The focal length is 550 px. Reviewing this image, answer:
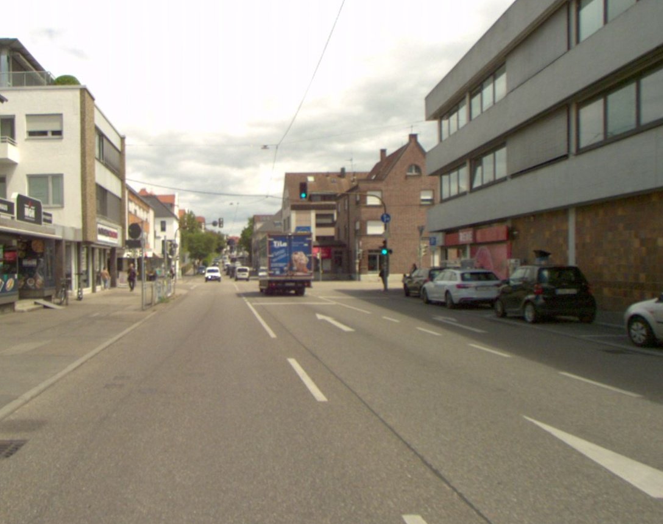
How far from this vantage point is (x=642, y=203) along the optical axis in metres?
18.4

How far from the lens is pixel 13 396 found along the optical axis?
6.47 meters

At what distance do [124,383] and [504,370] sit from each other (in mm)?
6075

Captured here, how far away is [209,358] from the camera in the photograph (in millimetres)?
9923

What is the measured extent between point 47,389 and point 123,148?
34139mm

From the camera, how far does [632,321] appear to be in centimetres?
1197

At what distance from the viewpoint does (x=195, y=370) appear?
8758 mm

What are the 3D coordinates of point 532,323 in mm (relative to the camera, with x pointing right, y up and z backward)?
(4932, -1608, -16081)

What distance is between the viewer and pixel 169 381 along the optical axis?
792 centimetres

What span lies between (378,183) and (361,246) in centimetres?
670

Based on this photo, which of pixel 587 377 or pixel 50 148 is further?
pixel 50 148

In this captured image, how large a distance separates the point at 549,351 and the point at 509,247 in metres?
15.5

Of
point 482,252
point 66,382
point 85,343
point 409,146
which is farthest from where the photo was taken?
point 409,146

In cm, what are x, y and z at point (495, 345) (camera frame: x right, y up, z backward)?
(326, -179, -1293)

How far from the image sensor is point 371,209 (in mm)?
57514

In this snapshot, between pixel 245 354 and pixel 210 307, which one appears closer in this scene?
pixel 245 354

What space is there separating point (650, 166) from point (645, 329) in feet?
22.5

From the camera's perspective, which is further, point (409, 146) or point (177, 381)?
point (409, 146)

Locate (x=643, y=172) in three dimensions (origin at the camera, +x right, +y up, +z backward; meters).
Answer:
(7.95, 2.38, -17.22)

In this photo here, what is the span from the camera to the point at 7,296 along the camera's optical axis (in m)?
15.9

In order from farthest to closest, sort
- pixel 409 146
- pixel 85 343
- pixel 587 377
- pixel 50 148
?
pixel 409 146 > pixel 50 148 > pixel 85 343 > pixel 587 377

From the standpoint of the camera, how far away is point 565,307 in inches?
625

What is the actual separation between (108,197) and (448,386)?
3010 centimetres
